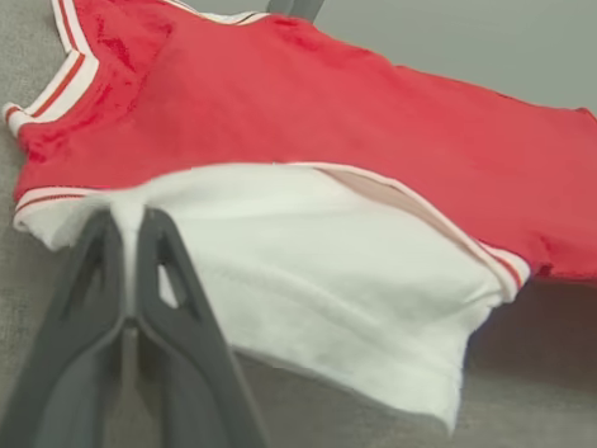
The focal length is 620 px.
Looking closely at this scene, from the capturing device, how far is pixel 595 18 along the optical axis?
2.965 feet

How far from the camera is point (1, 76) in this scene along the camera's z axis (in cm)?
26.6

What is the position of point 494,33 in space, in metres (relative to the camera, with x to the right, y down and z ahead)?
(0.243, -0.245, 0.878)

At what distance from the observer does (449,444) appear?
23.6 centimetres

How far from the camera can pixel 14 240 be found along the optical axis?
0.205 metres

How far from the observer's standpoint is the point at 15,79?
269mm

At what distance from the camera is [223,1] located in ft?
2.456

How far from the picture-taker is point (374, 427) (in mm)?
228

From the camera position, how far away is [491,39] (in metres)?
0.882

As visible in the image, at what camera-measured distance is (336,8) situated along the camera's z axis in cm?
78.6
